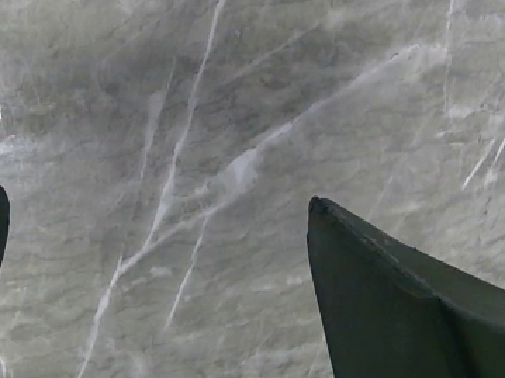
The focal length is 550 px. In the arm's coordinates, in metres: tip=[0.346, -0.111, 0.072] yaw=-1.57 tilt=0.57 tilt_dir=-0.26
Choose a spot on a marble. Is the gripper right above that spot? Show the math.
Marble: pixel (172, 18)
Where the gripper would land: (136, 135)
Error right in the picture ≈ 0.012 m
Error up in the picture ≈ 0.043 m
Picture right, in the arm's axes = (cos(yaw), sin(yaw)) = (cos(-1.57), sin(-1.57)) = (0.001, -1.000)
Picture up, in the arm's axes = (-sin(yaw), cos(yaw)) = (1.000, 0.001)
Move = error right · picture right + error up · picture up = 0.012 · (0.001, -1.000) + 0.043 · (1.000, 0.001) = (0.043, -0.012) m
Target = tip + move = (0.346, -0.111) + (0.043, -0.012) = (0.389, -0.123) m
Length of the move = √(0.043² + (-0.012)²) = 0.045 m
Lined up (within 0.02 m)? 0.045 ≥ 0.02, so no
